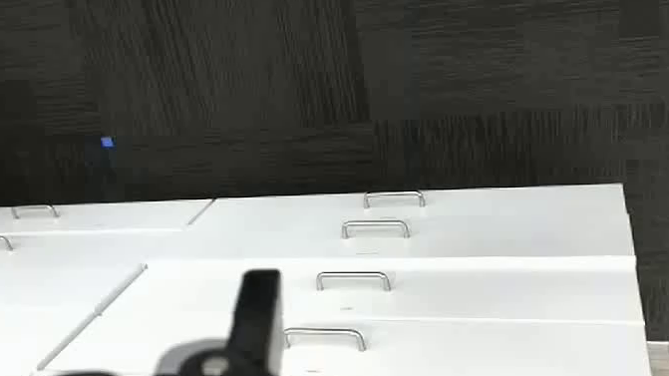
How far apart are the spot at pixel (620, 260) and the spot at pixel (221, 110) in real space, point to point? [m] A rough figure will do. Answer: 0.88 m.
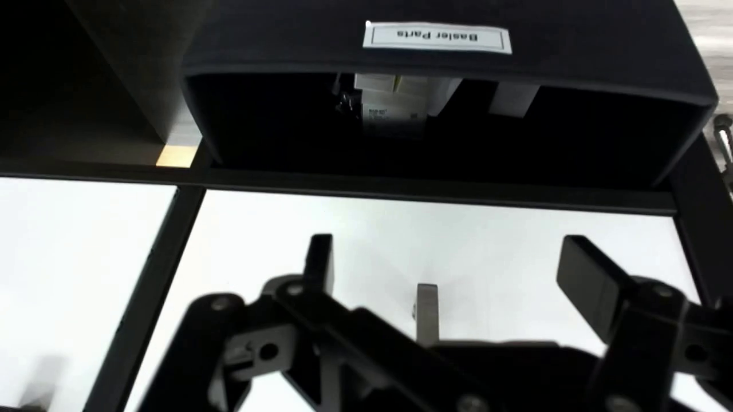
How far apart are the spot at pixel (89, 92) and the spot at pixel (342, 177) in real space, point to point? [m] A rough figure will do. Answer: 0.56 m.
